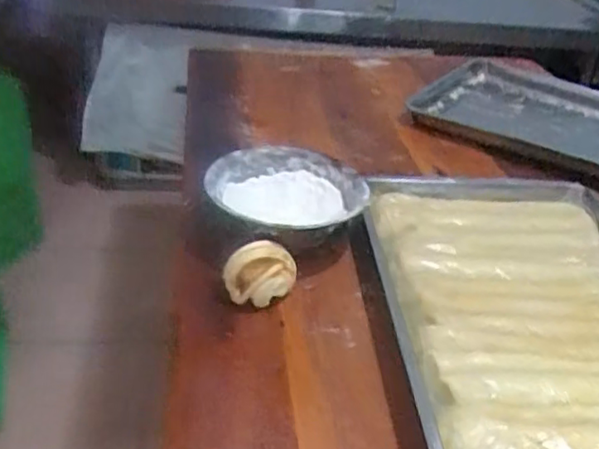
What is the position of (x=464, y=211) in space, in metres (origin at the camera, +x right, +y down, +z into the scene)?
(0.253, -0.020, 0.953)

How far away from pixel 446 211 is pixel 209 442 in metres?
0.520

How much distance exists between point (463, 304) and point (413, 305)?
0.201 ft

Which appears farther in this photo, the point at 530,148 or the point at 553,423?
the point at 530,148

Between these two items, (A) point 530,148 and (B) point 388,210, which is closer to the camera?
(B) point 388,210

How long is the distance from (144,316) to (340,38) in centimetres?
108.0

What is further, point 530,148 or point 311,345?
point 530,148

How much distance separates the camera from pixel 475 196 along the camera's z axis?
0.995m

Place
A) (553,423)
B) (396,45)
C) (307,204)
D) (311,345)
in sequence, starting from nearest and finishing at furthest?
(553,423) < (311,345) < (307,204) < (396,45)

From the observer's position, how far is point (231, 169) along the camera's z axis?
941mm

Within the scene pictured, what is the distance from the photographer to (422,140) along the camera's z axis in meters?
1.249

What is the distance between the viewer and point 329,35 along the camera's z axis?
78.86 inches

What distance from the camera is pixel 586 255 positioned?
0.868m

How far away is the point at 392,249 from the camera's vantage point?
0.868 metres

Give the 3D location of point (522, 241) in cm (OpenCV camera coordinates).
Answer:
(32.5, 2.5, 90.4)

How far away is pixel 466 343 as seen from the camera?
2.288 feet

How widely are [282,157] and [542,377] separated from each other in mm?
494

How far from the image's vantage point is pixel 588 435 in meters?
0.598

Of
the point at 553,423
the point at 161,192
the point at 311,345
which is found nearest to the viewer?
the point at 553,423

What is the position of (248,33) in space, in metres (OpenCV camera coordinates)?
(-0.164, -0.619, 2.013)

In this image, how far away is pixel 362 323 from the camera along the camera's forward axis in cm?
76.7

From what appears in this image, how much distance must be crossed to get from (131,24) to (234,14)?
0.375 m

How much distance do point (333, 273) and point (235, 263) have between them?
15.2 cm
